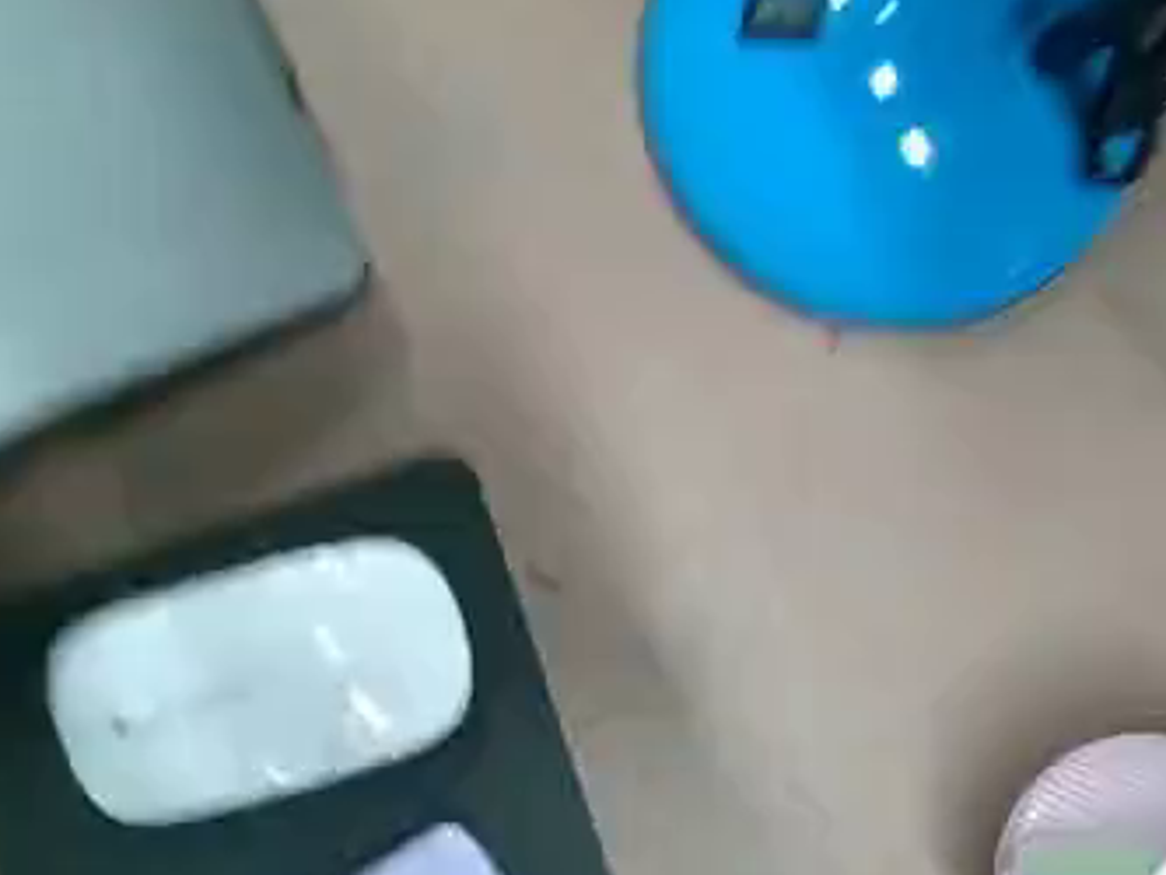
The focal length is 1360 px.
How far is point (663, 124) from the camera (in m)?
0.362
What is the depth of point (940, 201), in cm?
35.9
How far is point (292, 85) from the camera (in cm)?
36.8
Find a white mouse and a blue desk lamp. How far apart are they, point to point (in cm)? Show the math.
White mouse: at (274, 677), depth ≈ 34.9 cm
Blue desk lamp: at (915, 54), depth ≈ 35.5 cm
Gap across the image ≈ 23.3 cm
Depth gap = 35.5 − 34.9 = 0.6 cm
Straight-line distance = √(gap across the image² + depth gap²) = √(23.3² + 0.6²) = 23.3 cm
